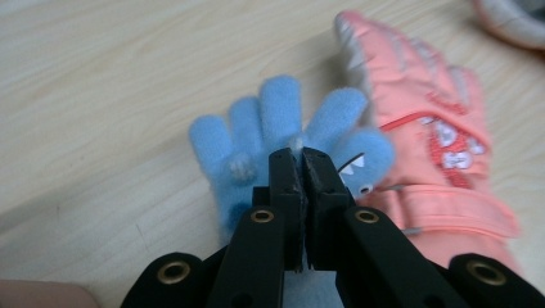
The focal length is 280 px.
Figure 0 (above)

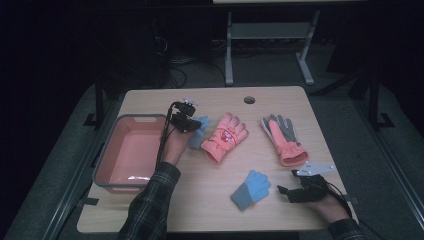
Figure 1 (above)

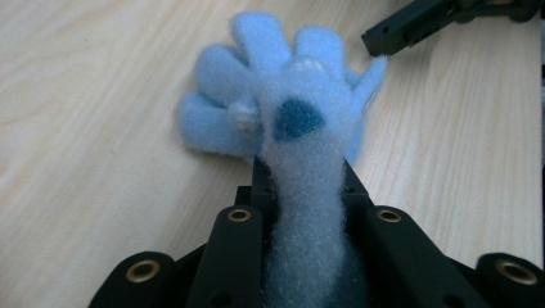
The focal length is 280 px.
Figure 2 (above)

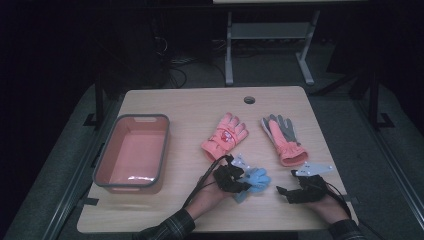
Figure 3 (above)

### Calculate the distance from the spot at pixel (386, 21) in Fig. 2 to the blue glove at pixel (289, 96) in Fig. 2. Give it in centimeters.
9.6

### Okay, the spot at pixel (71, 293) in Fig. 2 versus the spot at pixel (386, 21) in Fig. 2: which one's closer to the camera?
spot at pixel (71, 293) in Fig. 2

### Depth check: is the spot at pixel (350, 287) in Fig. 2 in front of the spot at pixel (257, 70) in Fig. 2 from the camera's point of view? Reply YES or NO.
YES

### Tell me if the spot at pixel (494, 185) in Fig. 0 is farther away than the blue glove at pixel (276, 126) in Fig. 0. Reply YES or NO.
YES

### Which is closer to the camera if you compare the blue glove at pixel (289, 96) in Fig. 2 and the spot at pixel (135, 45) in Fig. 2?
blue glove at pixel (289, 96) in Fig. 2

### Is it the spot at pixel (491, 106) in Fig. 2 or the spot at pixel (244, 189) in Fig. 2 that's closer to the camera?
spot at pixel (244, 189) in Fig. 2

